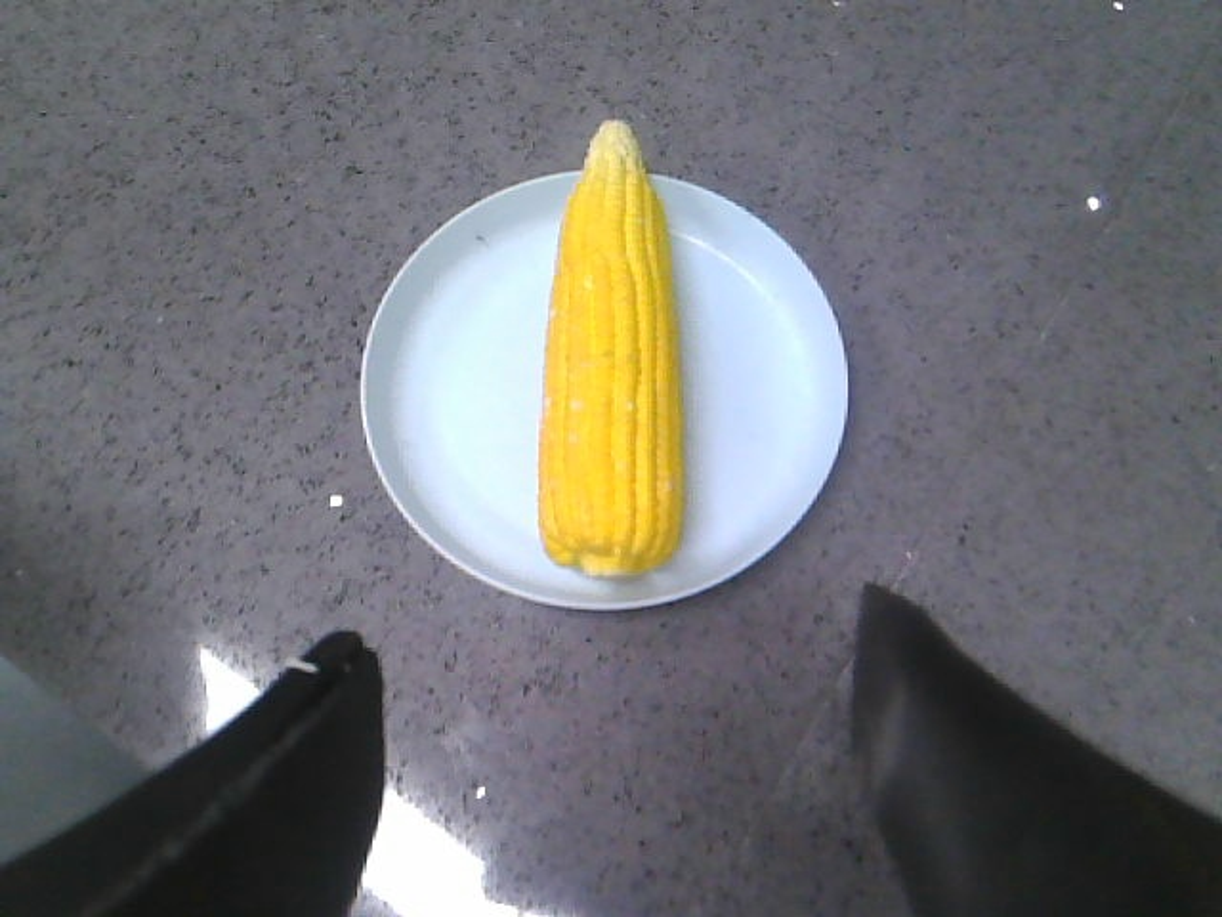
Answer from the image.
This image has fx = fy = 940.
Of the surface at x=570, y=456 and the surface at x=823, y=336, the surface at x=823, y=336 is lower.
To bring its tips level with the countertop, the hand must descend 224 millimetres.
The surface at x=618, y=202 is 47 millimetres above the countertop.
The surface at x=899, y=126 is 0 millimetres above the countertop.
